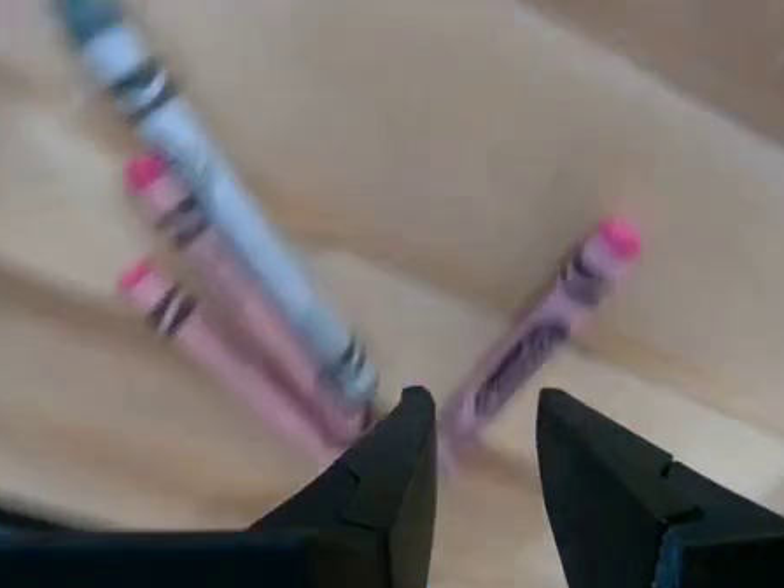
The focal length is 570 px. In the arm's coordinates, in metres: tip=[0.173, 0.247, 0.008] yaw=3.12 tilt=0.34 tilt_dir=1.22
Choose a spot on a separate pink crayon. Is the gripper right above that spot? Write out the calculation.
Separate pink crayon: at (545, 324)
Going straight down, the gripper lands at: (498, 355)
Gap right in the picture ≈ 0.009 m
Gap up in the picture ≈ 0.009 m
Picture right, in the arm's axes = (cos(yaw), sin(yaw)) = (cos(3.12), sin(3.12)) = (-1.000, 0.022)
Picture up, in the arm's axes = (-sin(yaw), cos(yaw)) = (-0.022, -1.000)
Move = gap right * picture right + gap up * picture up = 0.009 * (-1.000, 0.022) + 0.009 * (-0.022, -1.000) = (-0.009, -0.009) m
Target = tip + move = (0.173, 0.247) + (-0.009, -0.009) = (0.164, 0.238) m
Distance to move = sqrt((-0.009)^2 + (-0.009)^2) = 0.013 m
Lined up (within 0.02 m)? 0.013 < 0.02, so yes
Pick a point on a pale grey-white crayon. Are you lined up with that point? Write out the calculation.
Pale grey-white crayon: at (223, 230)
Going straight down, the gripper lands at: (498, 355)
Gap right in the picture ≈ -0.051 m
Gap up in the picture ≈ 0.031 m
Picture right, in the arm's axes = (cos(yaw), sin(yaw)) = (cos(3.12), sin(3.12)) = (-1.000, 0.022)
Picture up, in the arm's axes = (-sin(yaw), cos(yaw)) = (-0.022, -1.000)
Move = gap right * picture right + gap up * picture up = -0.051 * (-1.000, 0.022) + 0.031 * (-0.022, -1.000) = (0.050, -0.032) m
Target = tip + move = (0.173, 0.247) + (0.050, -0.032) = (0.223, 0.215) m
Distance to move = sqrt(0.050^2 + (-0.032)^2) = 0.059 m
Lined up (within 0.02 m)? 0.059 >= 0.02, so no
